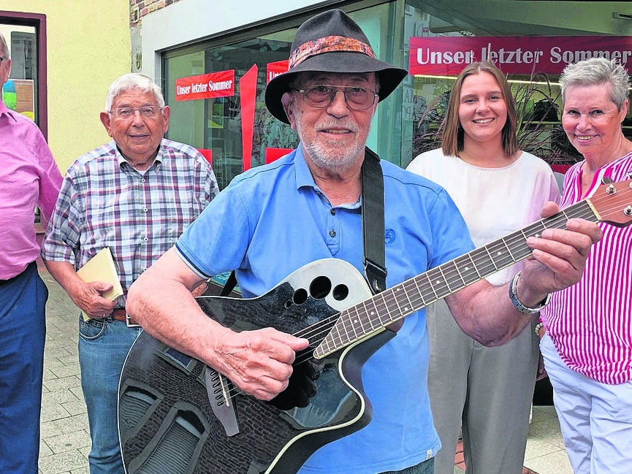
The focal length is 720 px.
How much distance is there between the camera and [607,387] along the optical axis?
2.64 m

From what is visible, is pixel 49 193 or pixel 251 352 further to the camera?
pixel 49 193

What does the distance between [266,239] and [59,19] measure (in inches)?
341

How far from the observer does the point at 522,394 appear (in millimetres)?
3073

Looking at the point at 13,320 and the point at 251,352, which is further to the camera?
the point at 13,320

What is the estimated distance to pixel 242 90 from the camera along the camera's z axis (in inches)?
263

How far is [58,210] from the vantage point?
314 cm

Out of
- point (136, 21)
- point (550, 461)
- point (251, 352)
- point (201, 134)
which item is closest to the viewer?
point (251, 352)

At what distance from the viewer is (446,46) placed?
4644mm

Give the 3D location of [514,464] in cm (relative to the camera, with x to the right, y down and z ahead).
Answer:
(84, 96, 309)

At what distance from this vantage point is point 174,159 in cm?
328

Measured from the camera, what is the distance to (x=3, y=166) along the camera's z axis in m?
2.95

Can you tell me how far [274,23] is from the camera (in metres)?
6.21

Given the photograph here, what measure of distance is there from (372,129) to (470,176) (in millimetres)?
2091

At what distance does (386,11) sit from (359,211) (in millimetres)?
3388

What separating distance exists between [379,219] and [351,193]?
0.15 m

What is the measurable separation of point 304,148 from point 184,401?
31.0 inches

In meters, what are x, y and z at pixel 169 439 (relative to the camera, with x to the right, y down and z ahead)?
(-0.41, 0.57, 2.03)

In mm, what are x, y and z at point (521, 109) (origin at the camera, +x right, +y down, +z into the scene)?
(1222, -762, 4376)

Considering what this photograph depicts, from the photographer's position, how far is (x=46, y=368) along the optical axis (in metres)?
5.74

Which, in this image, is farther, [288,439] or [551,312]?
[551,312]

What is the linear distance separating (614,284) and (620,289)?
3 centimetres

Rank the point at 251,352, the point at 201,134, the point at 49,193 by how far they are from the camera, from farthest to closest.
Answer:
the point at 201,134
the point at 49,193
the point at 251,352
